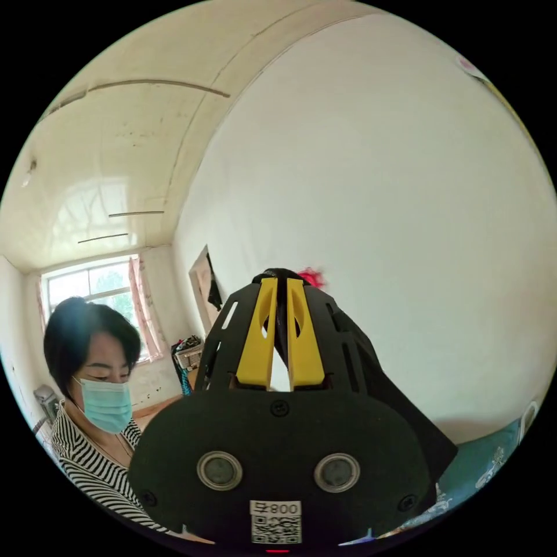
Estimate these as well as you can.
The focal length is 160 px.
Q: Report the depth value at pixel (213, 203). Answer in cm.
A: Around 126 centimeters.
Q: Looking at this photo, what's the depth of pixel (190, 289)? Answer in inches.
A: Around 96 inches.
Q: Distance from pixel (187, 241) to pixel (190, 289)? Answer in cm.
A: Around 83 centimeters.
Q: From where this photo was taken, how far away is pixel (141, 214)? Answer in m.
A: Around 1.87 meters.
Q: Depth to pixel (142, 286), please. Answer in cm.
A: Around 257 centimeters.
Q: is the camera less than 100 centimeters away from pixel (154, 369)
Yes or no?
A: No.
